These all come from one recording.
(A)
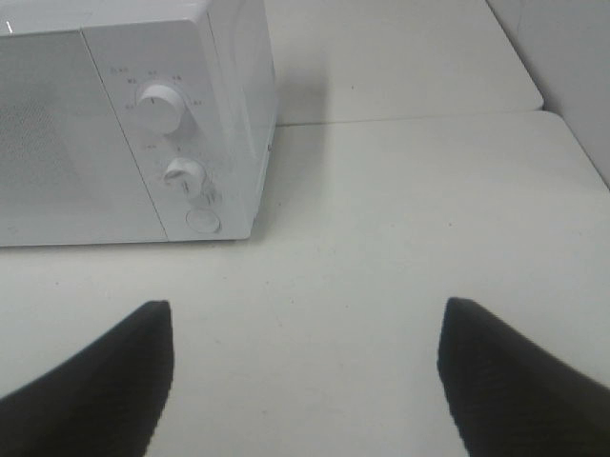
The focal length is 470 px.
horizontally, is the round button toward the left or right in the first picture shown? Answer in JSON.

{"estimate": "left"}

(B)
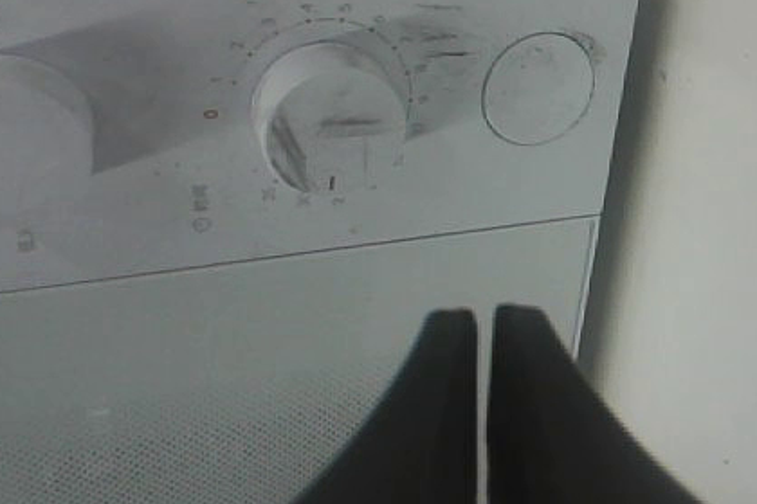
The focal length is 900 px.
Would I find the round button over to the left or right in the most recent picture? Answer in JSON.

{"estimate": "right"}

